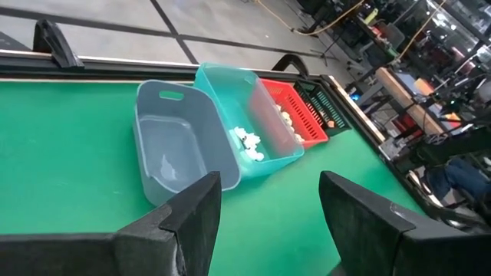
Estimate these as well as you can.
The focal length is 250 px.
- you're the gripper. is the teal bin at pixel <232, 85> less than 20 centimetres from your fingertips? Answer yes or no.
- No.
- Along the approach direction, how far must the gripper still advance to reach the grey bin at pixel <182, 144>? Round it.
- The grey bin at pixel <182, 144> lies ahead of the gripper tips, along the gripper axis, by 22 centimetres.
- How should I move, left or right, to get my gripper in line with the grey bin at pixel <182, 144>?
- From the hand's current position, the grey bin at pixel <182, 144> is to the left.
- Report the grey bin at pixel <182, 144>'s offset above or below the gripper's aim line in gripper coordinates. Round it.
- The up/down offset of the grey bin at pixel <182, 144> from the tool axis, in the gripper's own frame, is 7 centimetres down.
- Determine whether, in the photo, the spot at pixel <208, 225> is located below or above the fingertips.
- The spot at pixel <208, 225> appears below the fingertips in the photo.
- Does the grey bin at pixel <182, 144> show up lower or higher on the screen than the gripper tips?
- The grey bin at pixel <182, 144> is higher in the picture.
